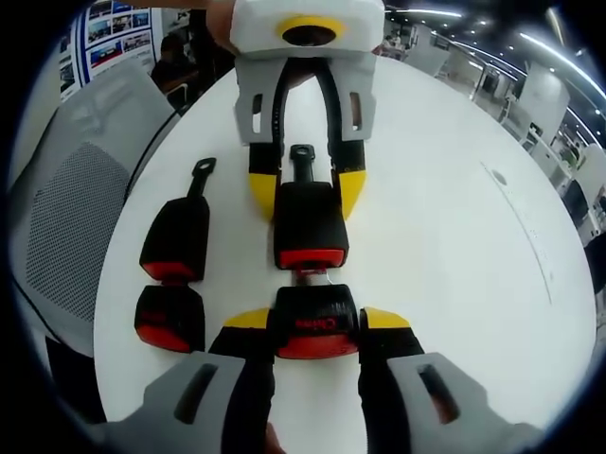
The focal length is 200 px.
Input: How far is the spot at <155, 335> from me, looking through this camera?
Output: 8.7 cm or so.
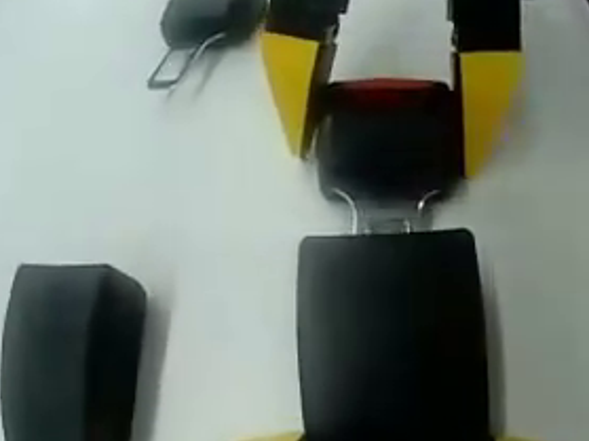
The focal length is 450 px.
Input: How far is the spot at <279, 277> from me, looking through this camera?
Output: 15.4 cm or so.
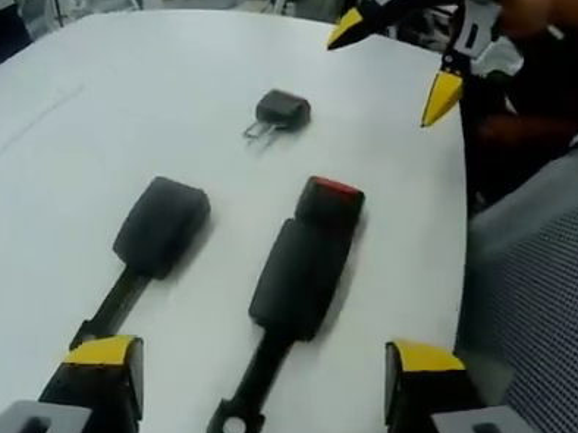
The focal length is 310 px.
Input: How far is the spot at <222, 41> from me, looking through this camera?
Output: 48.6 cm or so.
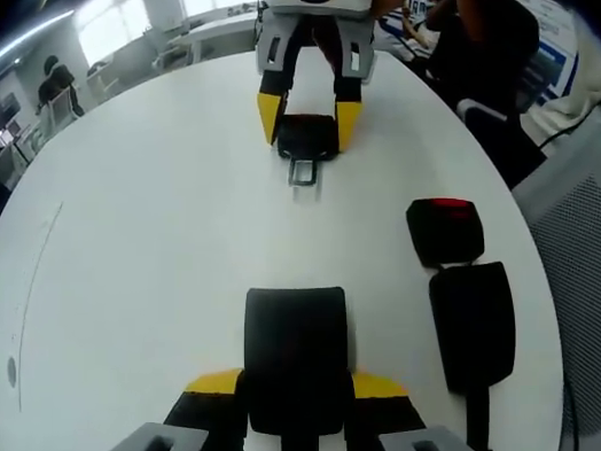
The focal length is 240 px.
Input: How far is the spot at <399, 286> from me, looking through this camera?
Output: 14.5 cm or so.
